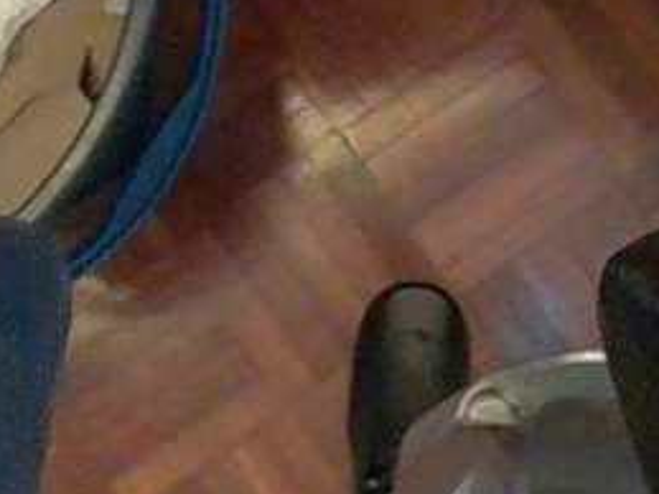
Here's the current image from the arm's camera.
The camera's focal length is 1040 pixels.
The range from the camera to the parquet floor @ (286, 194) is 634 mm.
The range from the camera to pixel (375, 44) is 631 mm.
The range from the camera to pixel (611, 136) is 625 mm.
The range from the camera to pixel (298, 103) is 633 mm.
